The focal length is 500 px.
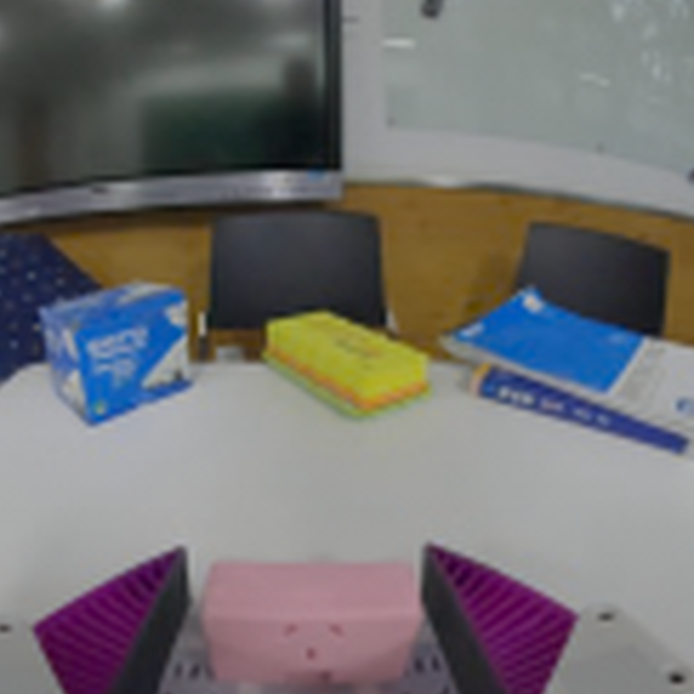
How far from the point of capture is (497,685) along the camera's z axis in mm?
79

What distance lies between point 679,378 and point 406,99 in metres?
1.21

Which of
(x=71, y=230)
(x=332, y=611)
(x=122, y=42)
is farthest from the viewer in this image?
(x=71, y=230)

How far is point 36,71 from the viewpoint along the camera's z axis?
1.05m

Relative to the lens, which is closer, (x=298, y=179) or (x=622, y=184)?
(x=298, y=179)

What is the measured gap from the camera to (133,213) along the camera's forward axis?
4.472 ft

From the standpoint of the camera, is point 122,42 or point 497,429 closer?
point 497,429

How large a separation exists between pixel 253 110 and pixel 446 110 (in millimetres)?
580

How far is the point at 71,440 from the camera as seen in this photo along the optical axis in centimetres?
34.9

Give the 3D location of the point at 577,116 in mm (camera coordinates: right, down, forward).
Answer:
(779, -768, 1398)

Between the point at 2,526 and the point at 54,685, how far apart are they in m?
0.24

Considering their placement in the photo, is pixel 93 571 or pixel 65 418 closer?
pixel 93 571

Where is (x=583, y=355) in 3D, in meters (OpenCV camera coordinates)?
(0.247, 0.007, 0.478)

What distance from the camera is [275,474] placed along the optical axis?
1.074 feet

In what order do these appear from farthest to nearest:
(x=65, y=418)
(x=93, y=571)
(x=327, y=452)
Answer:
(x=65, y=418) > (x=327, y=452) > (x=93, y=571)

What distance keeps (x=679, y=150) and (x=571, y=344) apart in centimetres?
160.3

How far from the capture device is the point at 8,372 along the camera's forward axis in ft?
2.83

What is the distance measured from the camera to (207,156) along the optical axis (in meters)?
1.25

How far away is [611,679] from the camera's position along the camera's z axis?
0.07 metres

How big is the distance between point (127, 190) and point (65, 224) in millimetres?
286

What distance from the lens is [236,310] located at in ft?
3.98

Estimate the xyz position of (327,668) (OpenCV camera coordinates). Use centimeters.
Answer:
(-0.5, 10.8, 14.3)

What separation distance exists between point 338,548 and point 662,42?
6.665 ft
